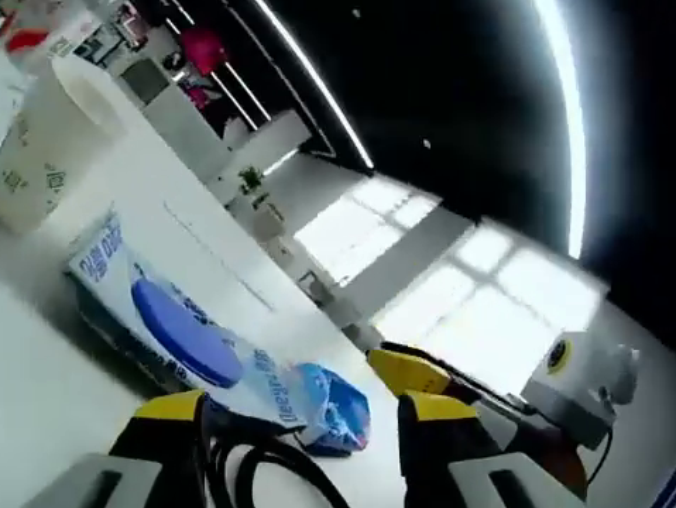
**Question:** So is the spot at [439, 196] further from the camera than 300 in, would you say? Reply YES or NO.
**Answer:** NO

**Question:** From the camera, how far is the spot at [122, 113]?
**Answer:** About 494 mm.

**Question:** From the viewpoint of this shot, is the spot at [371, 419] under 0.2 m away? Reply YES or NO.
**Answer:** NO

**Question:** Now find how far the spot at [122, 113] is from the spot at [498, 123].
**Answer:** Looks like 2586 mm.

